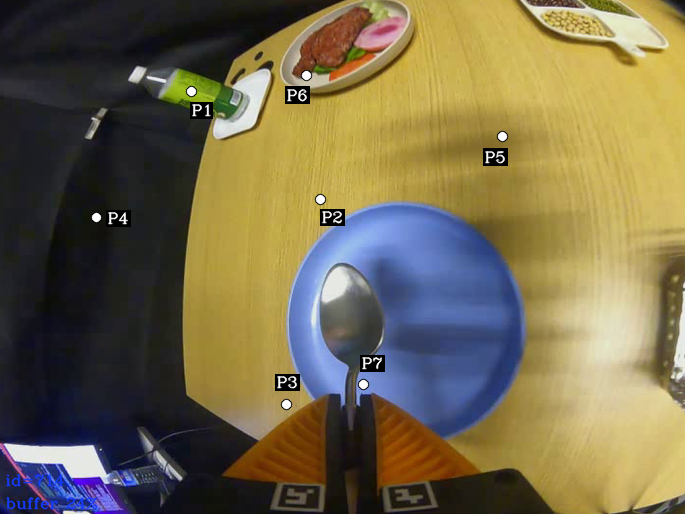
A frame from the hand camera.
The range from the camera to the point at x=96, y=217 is 67.8 centimetres.
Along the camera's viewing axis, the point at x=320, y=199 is 33.5 centimetres out.
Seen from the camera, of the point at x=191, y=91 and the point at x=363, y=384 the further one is the point at x=191, y=91.
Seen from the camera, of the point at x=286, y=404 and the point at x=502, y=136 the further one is the point at x=286, y=404.
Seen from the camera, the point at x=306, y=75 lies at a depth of 37.3 centimetres.
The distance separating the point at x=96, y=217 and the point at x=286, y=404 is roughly 77.3 centimetres.
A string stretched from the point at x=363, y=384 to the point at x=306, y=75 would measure 43.8 centimetres.
